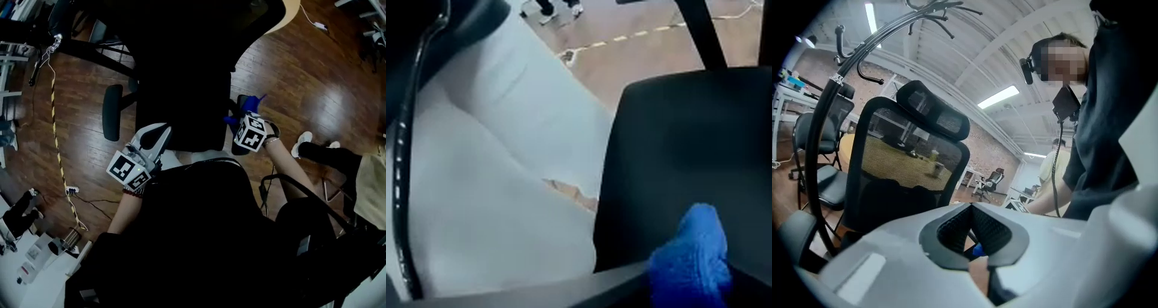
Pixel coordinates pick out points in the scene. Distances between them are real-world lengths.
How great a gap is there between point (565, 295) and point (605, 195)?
0.37 metres

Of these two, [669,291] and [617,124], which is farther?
[617,124]

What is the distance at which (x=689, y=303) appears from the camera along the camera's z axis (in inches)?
2.59

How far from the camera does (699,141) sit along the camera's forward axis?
1.238ft

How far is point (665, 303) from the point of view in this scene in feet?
0.23

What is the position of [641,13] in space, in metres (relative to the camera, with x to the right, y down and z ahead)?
(0.459, -1.286, 1.843)

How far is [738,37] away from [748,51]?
186 millimetres

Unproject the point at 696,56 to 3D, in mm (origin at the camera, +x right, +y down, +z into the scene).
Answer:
(665, -613, 1181)

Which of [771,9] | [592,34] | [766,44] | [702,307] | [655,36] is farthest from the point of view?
[592,34]

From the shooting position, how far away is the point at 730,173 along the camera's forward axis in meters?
0.31

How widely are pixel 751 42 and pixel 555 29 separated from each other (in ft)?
6.81

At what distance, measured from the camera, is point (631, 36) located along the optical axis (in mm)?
1656

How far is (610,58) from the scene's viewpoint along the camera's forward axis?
1.58 m

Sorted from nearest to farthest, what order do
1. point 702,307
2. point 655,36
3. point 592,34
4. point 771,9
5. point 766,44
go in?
point 702,307
point 771,9
point 766,44
point 655,36
point 592,34

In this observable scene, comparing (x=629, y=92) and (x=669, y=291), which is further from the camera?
(x=629, y=92)

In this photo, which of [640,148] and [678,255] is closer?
[678,255]

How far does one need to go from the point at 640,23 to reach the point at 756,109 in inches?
68.58

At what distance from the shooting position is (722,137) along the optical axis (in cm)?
35.4

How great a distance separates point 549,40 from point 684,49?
151.2 centimetres

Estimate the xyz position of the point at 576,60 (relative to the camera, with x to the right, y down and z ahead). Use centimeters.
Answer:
(-6.0, -72.6, 179.5)

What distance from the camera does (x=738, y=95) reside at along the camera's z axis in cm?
37.6

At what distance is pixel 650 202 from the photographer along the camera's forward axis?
37.6 cm

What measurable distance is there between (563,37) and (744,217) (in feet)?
7.64
